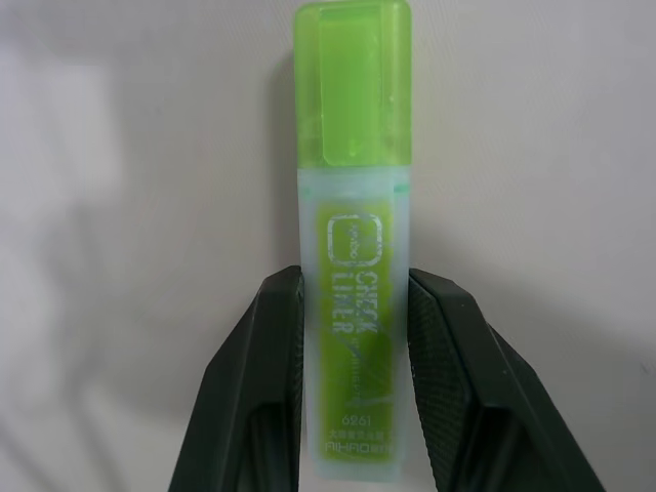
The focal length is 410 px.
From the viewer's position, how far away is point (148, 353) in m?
0.123

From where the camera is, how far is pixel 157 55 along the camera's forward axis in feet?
0.329

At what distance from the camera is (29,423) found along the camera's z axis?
0.138 m

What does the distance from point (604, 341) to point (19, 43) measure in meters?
0.169

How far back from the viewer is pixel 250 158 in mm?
96

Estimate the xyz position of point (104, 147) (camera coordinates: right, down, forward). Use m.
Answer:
(-0.060, -0.027, 0.109)

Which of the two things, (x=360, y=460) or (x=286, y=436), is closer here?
(x=286, y=436)

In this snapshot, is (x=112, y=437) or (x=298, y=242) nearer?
(x=298, y=242)

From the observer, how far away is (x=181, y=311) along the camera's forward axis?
115mm

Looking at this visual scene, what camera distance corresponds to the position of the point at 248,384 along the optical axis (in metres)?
0.063

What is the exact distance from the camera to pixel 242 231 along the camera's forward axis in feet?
0.331

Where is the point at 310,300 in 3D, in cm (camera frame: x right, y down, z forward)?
(-0.4, 1.2, 9.0)

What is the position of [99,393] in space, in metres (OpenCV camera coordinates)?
(-0.073, 0.047, 0.130)

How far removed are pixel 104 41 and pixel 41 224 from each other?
0.056 metres

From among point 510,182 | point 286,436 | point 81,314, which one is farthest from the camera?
point 81,314

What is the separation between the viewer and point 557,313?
97mm

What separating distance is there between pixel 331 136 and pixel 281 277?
3.1 centimetres

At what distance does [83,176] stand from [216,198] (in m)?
0.042

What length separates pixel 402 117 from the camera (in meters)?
0.082

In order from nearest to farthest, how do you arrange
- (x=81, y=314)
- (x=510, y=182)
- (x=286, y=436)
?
1. (x=286, y=436)
2. (x=510, y=182)
3. (x=81, y=314)

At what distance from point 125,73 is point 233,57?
0.105ft

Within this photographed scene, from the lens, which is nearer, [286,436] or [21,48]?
[286,436]
